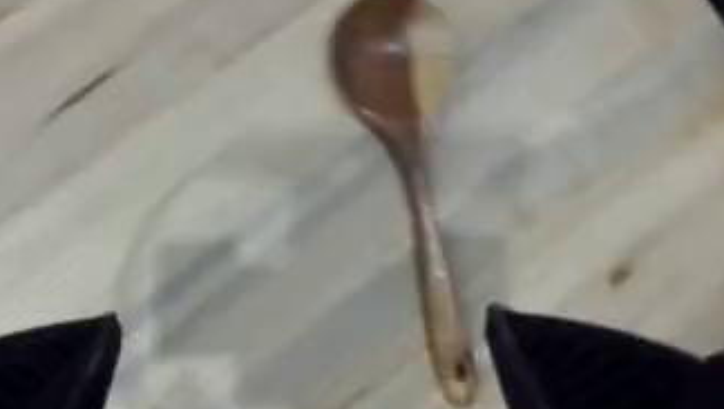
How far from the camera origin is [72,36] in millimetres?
444

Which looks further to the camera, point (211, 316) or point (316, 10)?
point (316, 10)

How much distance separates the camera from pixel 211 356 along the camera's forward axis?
43.9cm

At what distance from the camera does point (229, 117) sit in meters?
0.46

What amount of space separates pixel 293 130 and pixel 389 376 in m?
0.15

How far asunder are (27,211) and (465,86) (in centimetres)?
25.8

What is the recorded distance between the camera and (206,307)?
1.449 ft

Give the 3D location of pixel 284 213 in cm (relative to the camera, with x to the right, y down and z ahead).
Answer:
(-4.4, 0.5, 45.7)

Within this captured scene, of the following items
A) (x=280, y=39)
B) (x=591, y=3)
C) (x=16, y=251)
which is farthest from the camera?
(x=591, y=3)

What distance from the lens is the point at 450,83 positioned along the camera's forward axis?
488mm

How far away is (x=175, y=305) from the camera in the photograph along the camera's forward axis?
438 millimetres

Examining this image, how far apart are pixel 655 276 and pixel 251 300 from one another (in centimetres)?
24.1

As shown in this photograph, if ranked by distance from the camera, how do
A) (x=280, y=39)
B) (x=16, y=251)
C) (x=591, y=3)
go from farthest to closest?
(x=591, y=3) → (x=280, y=39) → (x=16, y=251)

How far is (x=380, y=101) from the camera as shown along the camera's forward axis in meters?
0.46

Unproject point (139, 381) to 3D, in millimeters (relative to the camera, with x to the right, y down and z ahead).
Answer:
(-120, 96, 429)

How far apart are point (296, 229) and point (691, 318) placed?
0.24 meters

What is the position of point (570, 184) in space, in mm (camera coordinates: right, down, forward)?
(122, -11, 496)

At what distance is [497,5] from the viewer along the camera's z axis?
0.50m

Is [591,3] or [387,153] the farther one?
[591,3]

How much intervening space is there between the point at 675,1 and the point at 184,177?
1.044ft

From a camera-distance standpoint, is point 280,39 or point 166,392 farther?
point 280,39

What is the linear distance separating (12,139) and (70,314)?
0.10 metres

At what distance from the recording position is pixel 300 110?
0.47 metres
